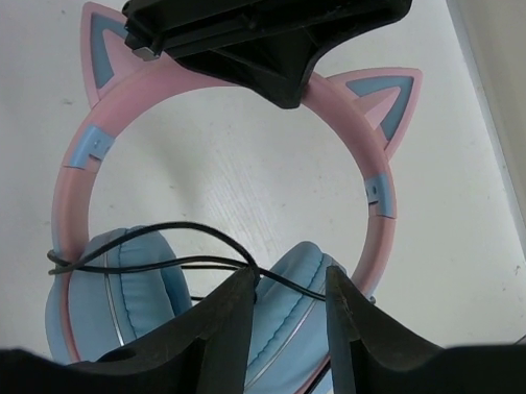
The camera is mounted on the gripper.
How far is the pink headband at pixel <367, 105> in front of your fingers, counting only the direction they point? Round it. Spell it out.
ten centimetres
Which side of the fingers is the pink headband at pixel <367, 105> on, and how far over? Round it. Spell it out.
four centimetres to the right
Say whether the arm needs to shift left or right to align with the headphones at pixel <98, 313>.
left
